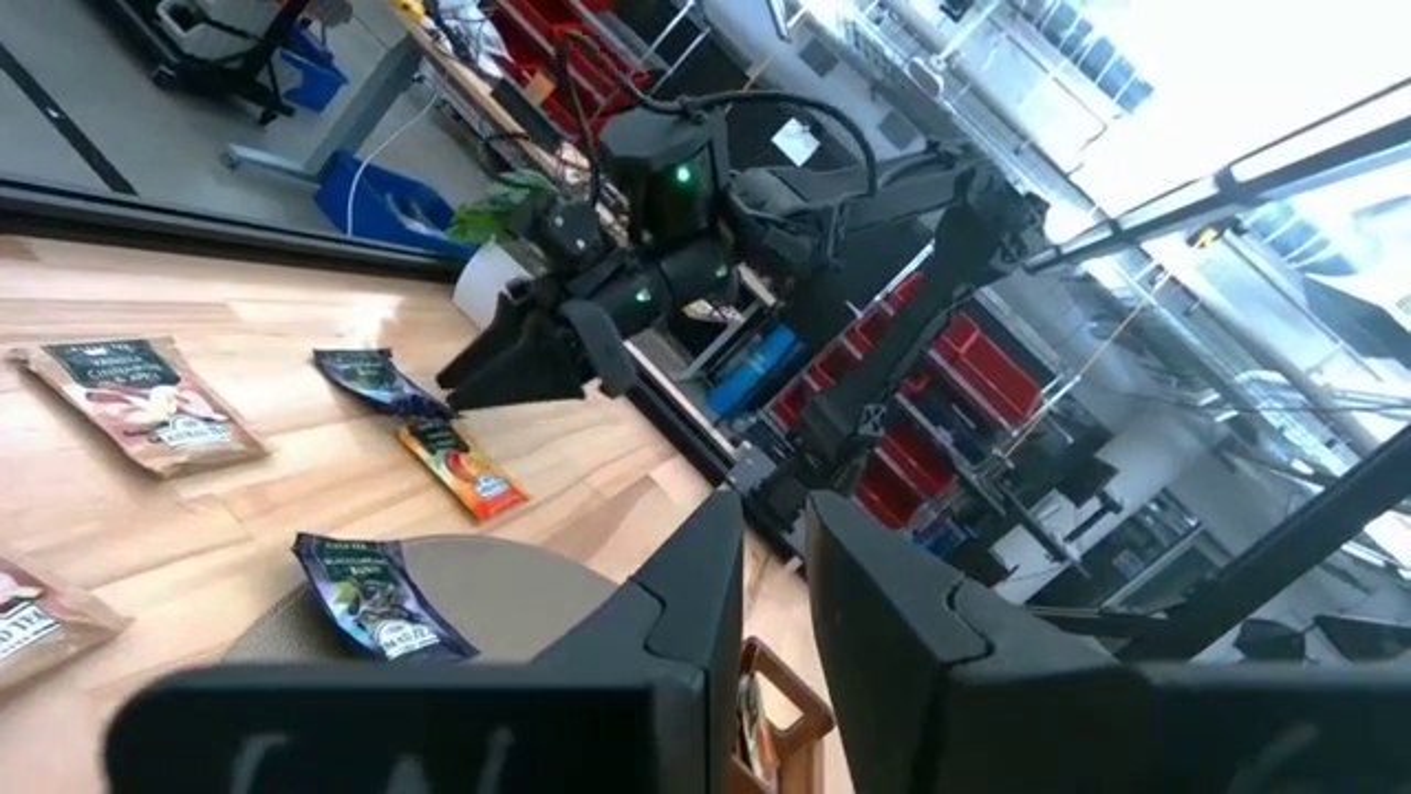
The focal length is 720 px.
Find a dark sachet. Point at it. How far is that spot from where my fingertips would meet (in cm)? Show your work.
Where the fingertips would meet: at (777, 528), depth ≈ 11.0 cm
Dark sachet: at (364, 371), depth ≈ 43.4 cm
Forward = object depth - fingertip depth = 43.4 - 11.0 = 32.4 cm
Right of the fingertips ≈ -22.2 cm
Down from the fingertips ≈ -3.9 cm
Distance = √(forward² + right² + down²) = √(32.4² + (-22.2)² + (-3.9)²) = 39.5 cm
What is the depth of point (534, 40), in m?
4.653
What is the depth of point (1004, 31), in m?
3.895
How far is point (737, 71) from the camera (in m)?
4.742
